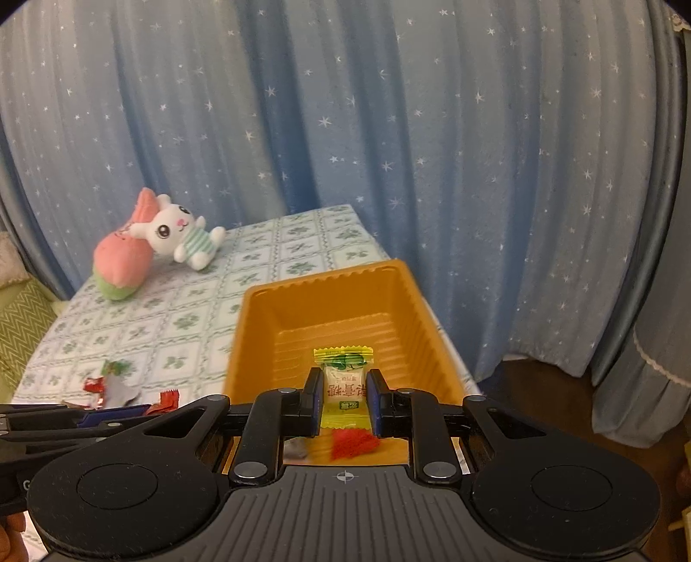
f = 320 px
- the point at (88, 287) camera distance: 67.4 cm
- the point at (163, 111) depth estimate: 66.7 cm
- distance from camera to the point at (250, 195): 76.3 cm
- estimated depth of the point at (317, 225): 69.9 cm
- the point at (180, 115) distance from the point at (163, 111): 5.5 cm
